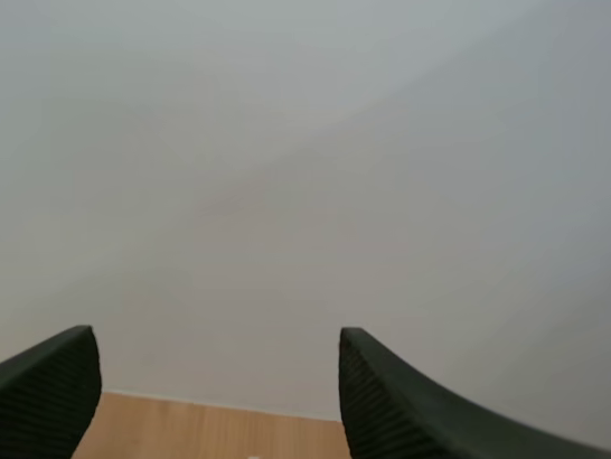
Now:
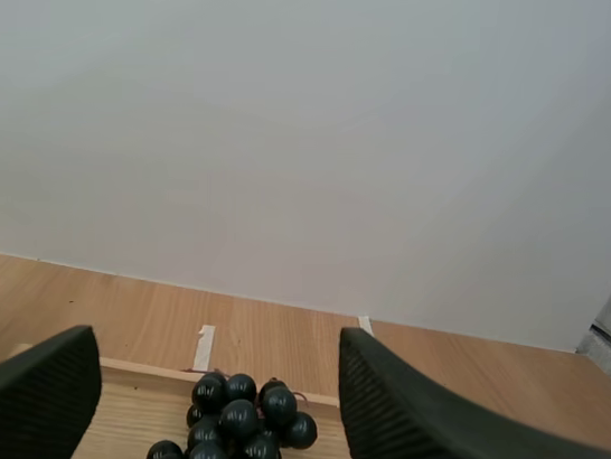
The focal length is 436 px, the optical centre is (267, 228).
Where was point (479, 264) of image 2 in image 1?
[512, 387]
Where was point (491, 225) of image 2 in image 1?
[523, 356]
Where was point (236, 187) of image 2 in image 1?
[270, 335]
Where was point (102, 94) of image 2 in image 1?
[143, 271]
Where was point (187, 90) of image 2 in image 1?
[217, 265]
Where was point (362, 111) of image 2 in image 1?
[382, 273]
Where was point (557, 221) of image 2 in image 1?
[595, 350]
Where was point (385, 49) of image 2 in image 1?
[401, 224]
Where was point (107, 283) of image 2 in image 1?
[165, 412]
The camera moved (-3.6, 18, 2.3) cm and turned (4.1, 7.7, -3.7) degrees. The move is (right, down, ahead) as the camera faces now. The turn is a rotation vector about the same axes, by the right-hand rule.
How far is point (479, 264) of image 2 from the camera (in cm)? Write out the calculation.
Match in image 1: (512, 387)
Lens distortion: small
With the camera's turn undone = (512, 387) rotated by (-4.1, -7.7, 3.7) degrees = (435, 425)
Parallax in y = 425 - 264 = 161 px
Pixels from centre = 425 - 228 = 197 px
Depth = (focal length · move down - pixels from centre · move ahead) / parallax = (436 · 18 - 197 · 2.3) / 161 = (7848 - 453.1) / 161 = 7394.9 / 161 = 45.9 cm
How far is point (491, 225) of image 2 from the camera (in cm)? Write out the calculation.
Match in image 1: (523, 356)
Lens distortion: small
With the camera's turn undone = (523, 356) rotated by (-4.1, -7.7, 3.7) degrees = (445, 395)
Parallax in y = 395 - 225 = 170 px
Pixels from centre = 395 - 228 = 167 px
Depth = (focal length · move down - pixels from centre · move ahead) / parallax = (436 · 18 - 167 · 2.3) / 170 = (7848 - 384.1) / 170 = 7463.9 / 170 = 43.9 cm
